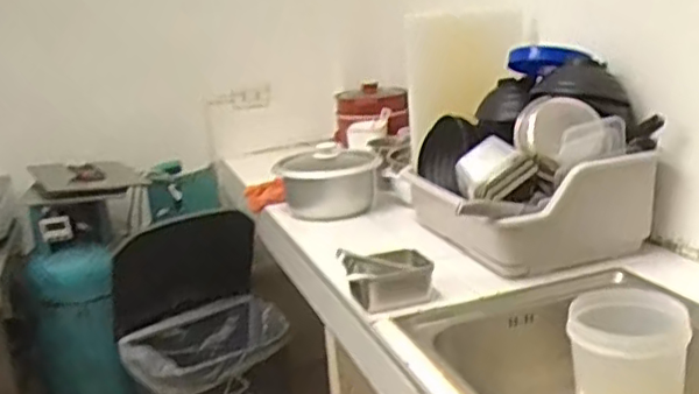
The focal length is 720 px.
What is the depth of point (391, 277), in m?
1.121
